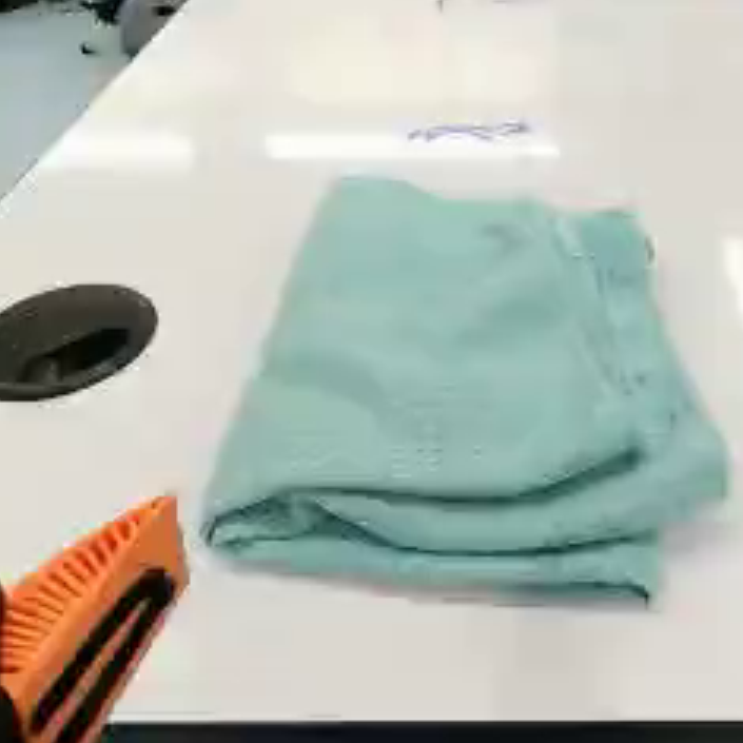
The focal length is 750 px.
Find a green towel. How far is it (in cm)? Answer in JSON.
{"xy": [466, 412], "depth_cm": 27.6}
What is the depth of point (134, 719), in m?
0.194
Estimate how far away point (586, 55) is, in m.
0.629
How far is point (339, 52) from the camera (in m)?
0.613
